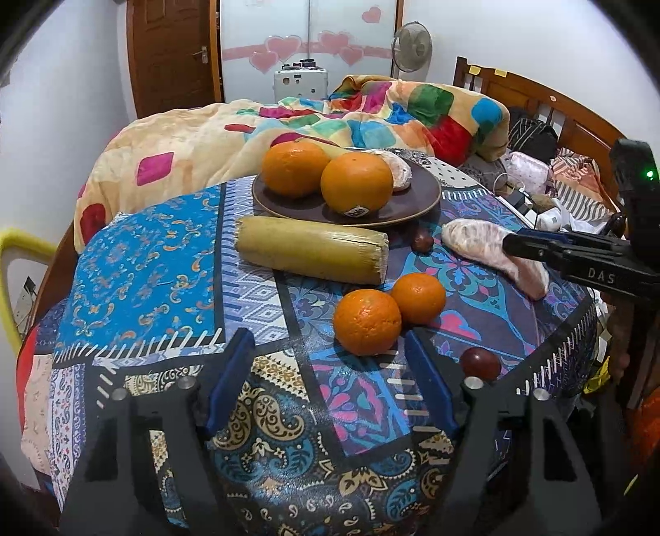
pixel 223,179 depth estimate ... 41.7 cm
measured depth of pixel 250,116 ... 67.2 cm
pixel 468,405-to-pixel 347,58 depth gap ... 148.9 cm
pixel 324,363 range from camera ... 13.1 cm
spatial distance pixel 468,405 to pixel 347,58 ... 228.5 cm
